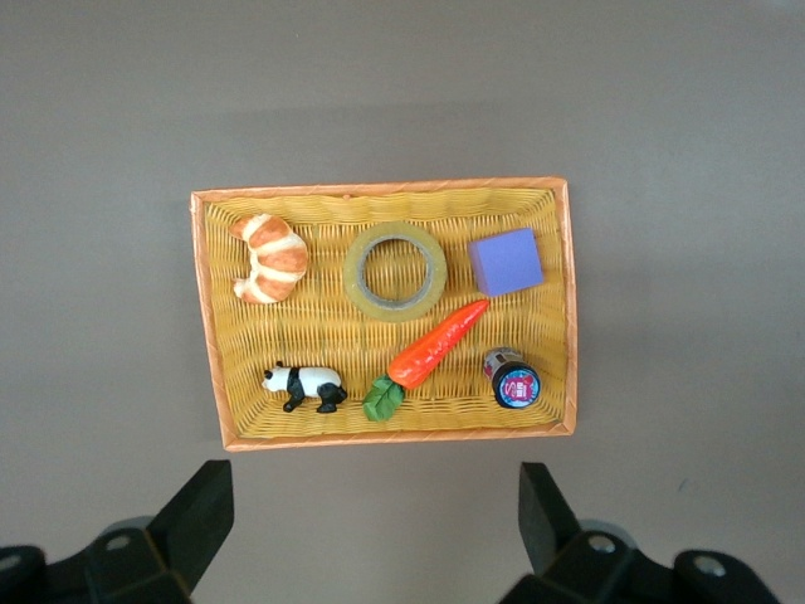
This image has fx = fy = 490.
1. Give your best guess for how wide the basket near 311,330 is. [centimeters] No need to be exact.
Close to 28 centimeters.
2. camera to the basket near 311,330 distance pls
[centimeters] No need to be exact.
58 centimeters from the camera.
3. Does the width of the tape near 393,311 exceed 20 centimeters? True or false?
false
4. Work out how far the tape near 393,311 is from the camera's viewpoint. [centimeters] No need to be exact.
Roughly 54 centimeters from the viewpoint.
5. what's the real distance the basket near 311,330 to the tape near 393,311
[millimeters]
About 112 millimeters.
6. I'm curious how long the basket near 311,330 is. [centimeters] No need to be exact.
It comes to about 40 centimeters.
